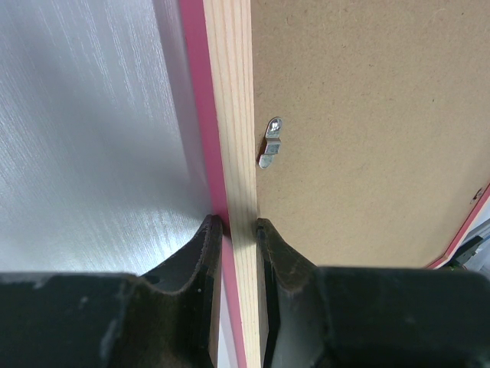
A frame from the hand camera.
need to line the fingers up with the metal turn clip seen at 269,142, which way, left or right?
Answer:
right
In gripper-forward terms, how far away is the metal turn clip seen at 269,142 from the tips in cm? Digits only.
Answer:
1.4
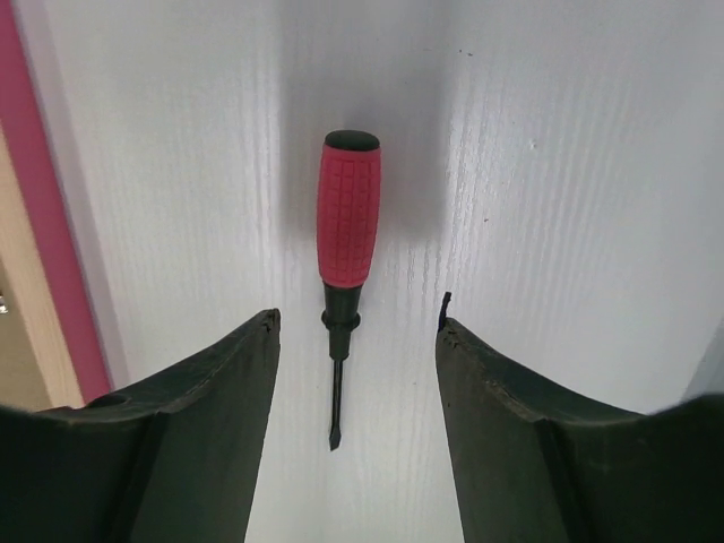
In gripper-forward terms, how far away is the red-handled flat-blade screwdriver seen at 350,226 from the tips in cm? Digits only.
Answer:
2.3
